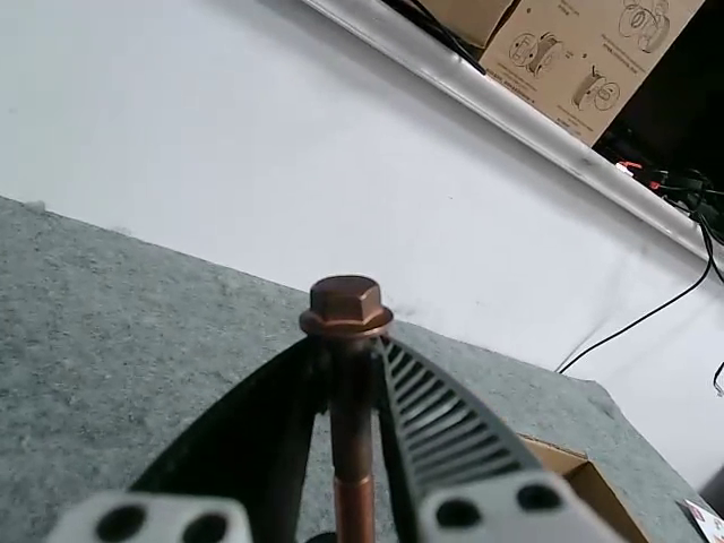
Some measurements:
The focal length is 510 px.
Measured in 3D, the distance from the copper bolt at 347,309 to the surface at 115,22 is 36.4 cm.
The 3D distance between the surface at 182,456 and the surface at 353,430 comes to 4.6 cm.
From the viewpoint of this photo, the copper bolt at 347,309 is 11.8 cm away.
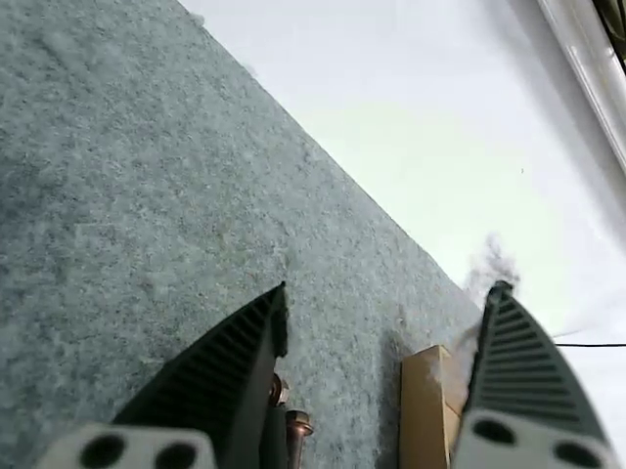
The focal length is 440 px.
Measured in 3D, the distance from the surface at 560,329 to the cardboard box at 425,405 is 47.3 cm.
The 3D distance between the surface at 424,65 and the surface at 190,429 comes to 42.9 cm.
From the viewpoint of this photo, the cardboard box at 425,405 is 35.2 cm away.
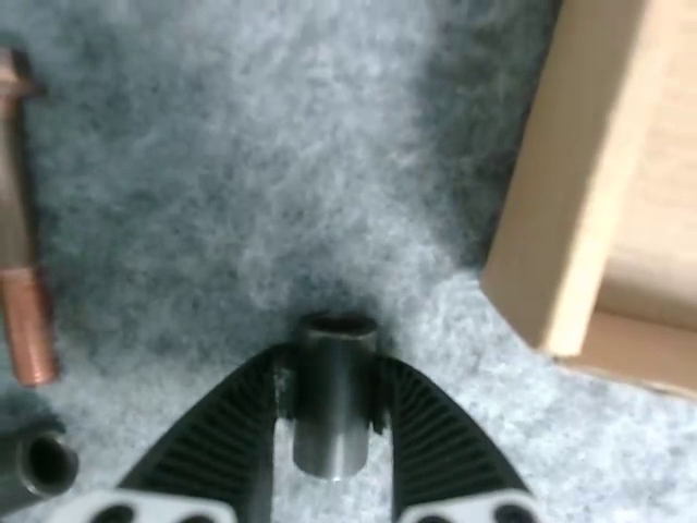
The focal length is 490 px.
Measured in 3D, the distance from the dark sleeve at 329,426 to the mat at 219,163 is 6.1 cm.
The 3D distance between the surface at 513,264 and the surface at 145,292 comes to 8.1 cm.
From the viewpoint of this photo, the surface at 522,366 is 11.5 cm away.
